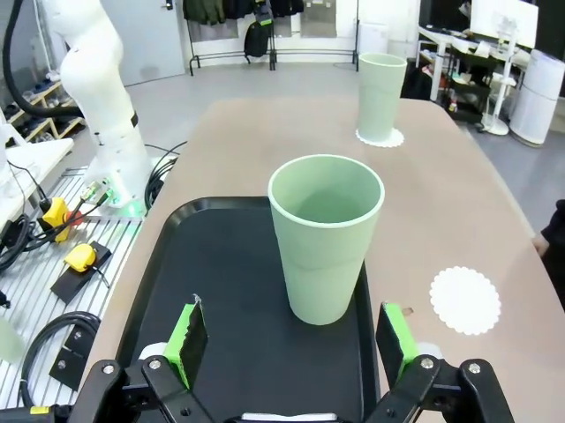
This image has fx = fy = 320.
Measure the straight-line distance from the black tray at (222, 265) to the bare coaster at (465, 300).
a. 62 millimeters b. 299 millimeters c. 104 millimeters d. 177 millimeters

b

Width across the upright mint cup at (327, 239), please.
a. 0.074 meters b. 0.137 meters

a

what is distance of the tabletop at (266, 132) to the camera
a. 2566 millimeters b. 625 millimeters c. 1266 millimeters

b

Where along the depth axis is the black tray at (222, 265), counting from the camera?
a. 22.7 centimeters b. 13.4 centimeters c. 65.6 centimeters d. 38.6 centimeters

d

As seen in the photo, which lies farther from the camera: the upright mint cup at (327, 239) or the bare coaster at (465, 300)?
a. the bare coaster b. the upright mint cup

a

